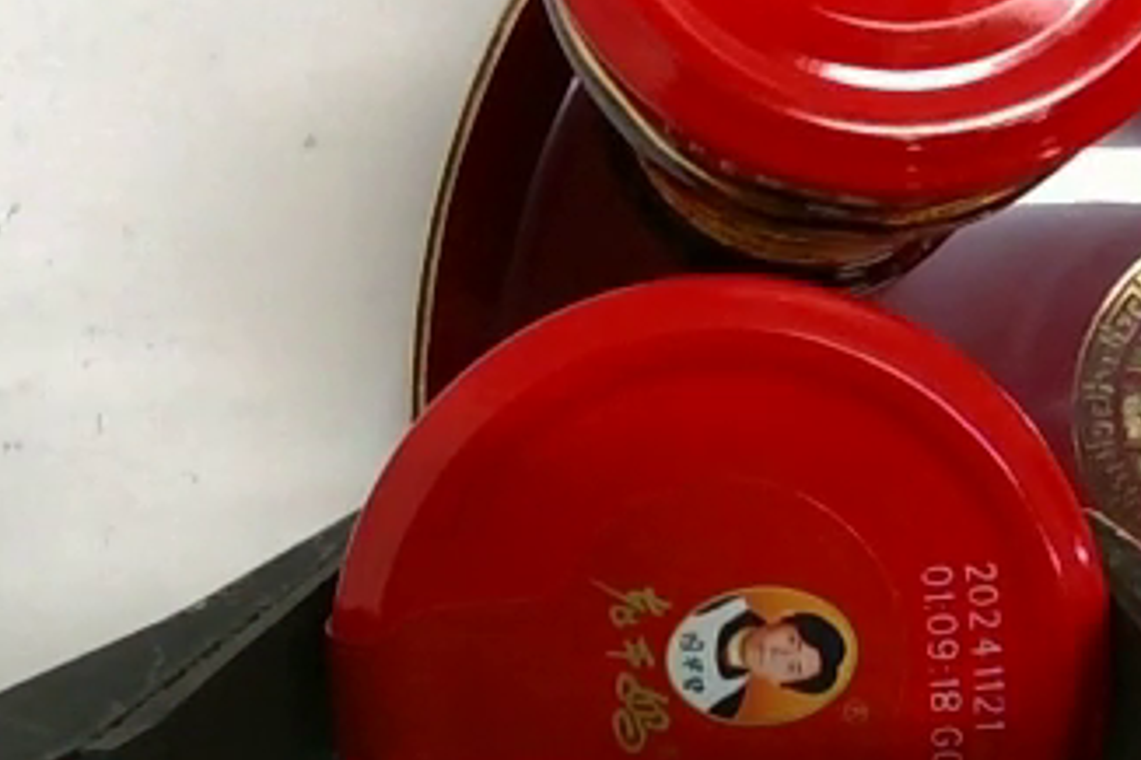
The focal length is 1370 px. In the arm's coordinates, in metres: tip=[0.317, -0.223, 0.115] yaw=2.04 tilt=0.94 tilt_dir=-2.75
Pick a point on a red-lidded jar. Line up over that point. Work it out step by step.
Red-lidded jar: pixel (719, 625)
Where the gripper would land: (725, 543)
Offset right in the picture: about -0.003 m
Offset up in the picture: about -0.005 m
Picture right, in the arm's axes = (cos(yaw), sin(yaw)) = (cos(2.04), sin(2.04)) = (-0.452, 0.892)
Picture up, in the arm's axes = (-sin(yaw), cos(yaw)) = (-0.892, -0.452)
Move = offset right * picture right + offset up * picture up = -0.003 * (-0.452, 0.892) + (-0.005) * (-0.892, -0.452) = (0.006, 0.000) m
Target = tip + move = (0.317, -0.223) + (0.006, 0.000) = (0.323, -0.223) m
Distance to move = sqrt(0.006^2 + 0.000^2) = 0.006 m
Lined up to begin with (within 0.02 m)? 0.006 < 0.02, so yes
